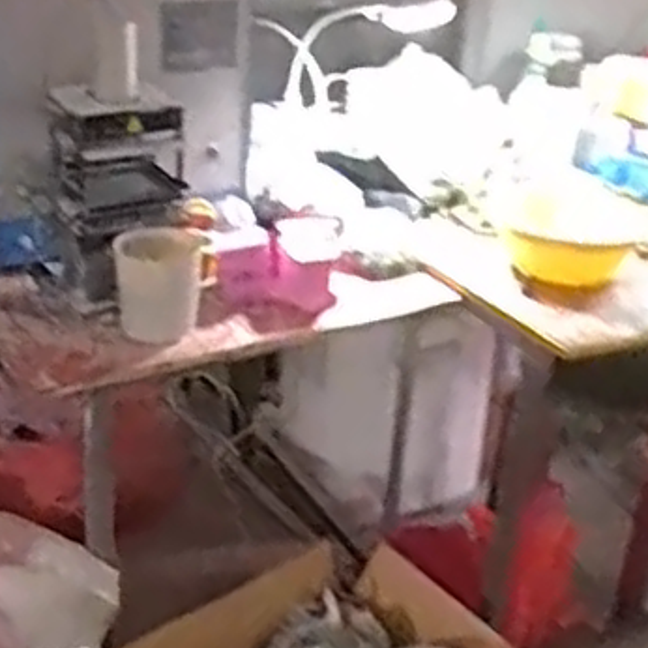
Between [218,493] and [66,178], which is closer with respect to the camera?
[66,178]

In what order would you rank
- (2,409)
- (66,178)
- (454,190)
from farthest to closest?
(2,409), (454,190), (66,178)

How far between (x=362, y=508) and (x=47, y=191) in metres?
1.007

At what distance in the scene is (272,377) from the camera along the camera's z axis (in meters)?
2.386

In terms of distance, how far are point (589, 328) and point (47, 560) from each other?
0.783 m

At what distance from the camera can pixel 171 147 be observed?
148.2 centimetres

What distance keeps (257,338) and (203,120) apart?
1.155 ft

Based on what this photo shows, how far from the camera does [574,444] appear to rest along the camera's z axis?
248.0 centimetres

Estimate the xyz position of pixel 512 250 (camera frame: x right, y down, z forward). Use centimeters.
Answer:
(28.0, -11.1, 173.4)

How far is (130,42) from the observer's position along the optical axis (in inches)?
55.13

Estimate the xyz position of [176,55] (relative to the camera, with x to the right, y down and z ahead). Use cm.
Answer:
(-21.0, -38.3, 161.1)

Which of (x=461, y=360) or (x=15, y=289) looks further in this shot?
(x=461, y=360)

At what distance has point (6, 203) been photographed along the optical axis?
5.117 feet

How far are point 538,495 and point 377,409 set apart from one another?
0.409m

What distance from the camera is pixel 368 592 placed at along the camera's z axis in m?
1.750

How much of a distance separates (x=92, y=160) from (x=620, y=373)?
1.376 m

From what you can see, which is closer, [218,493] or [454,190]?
[454,190]

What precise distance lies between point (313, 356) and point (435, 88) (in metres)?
0.573

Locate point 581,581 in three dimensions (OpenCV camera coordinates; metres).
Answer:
(0.427, 0.430, 1.951)

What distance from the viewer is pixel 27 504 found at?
2.205 m

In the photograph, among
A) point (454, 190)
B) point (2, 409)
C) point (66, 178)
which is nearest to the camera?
point (66, 178)

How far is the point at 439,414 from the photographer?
2.261m

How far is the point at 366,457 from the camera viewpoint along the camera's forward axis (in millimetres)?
2258
